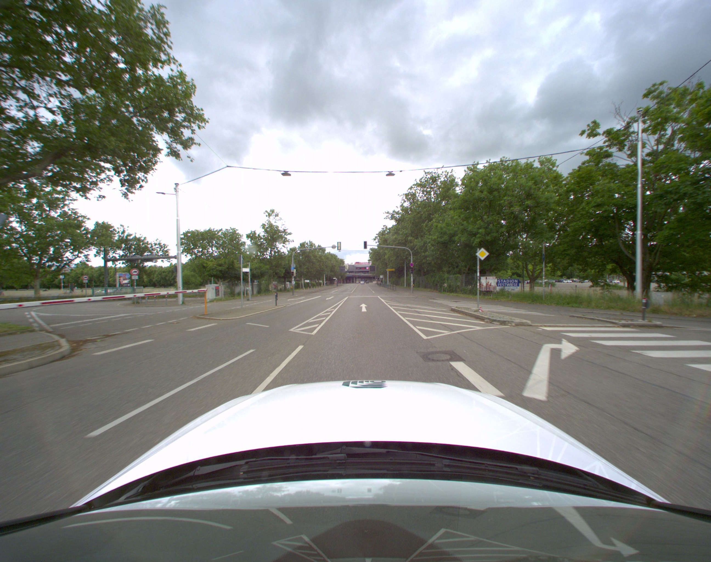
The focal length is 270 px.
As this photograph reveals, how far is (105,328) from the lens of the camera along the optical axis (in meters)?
10.5

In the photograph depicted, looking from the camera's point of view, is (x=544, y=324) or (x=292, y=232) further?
(x=292, y=232)

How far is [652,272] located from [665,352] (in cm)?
2301

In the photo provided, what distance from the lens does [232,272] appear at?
25.5m

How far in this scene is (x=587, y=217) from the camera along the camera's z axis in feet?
71.1

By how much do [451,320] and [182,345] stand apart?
8.81m

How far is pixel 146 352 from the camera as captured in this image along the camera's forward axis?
247 inches

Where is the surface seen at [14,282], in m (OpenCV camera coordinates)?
(-39.94, 0.33, 30.71)

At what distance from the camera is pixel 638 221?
20008 millimetres

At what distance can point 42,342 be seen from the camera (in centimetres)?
765

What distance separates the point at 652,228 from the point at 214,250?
70.9 meters

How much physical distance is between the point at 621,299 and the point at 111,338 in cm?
2630

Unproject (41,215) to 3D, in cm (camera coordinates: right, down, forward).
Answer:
(-4041, -804, 3374)

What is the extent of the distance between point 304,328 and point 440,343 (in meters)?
4.67

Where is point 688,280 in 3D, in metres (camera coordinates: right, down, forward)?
(27.44, 0.08, 22.22)

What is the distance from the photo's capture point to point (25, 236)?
2895cm

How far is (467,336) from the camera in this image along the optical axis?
7259mm

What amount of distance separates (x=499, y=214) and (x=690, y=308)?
12208 millimetres

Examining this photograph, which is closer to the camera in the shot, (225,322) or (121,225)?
(225,322)

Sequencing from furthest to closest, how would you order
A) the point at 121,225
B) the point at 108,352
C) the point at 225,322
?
the point at 121,225
the point at 225,322
the point at 108,352

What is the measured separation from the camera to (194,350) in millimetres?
6315

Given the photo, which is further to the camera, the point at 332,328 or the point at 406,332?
the point at 332,328

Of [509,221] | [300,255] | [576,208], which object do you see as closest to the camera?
[509,221]
